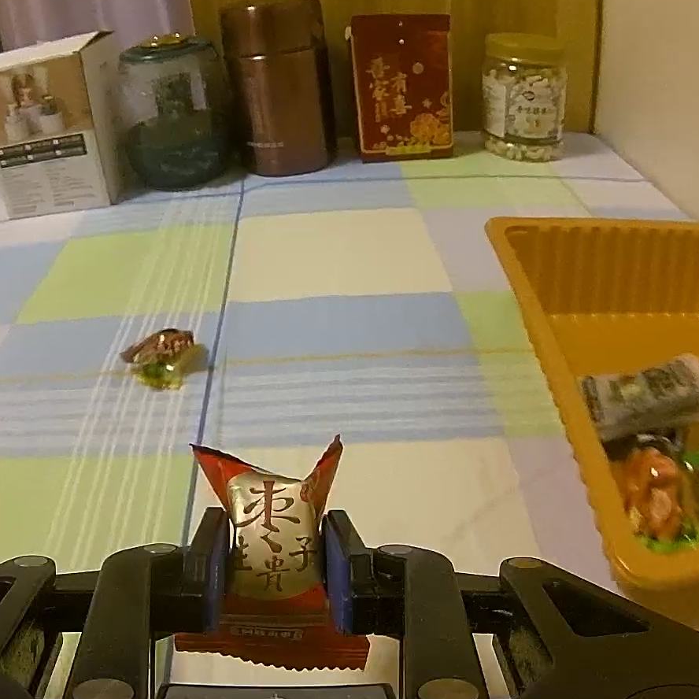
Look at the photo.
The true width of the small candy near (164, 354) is 4.6 cm.
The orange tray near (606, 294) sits 37.0 cm from the camera.
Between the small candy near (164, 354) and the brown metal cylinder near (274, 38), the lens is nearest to the small candy.
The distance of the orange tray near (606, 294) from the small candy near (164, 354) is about 31.2 cm.
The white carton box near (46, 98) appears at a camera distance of 53.0 cm.
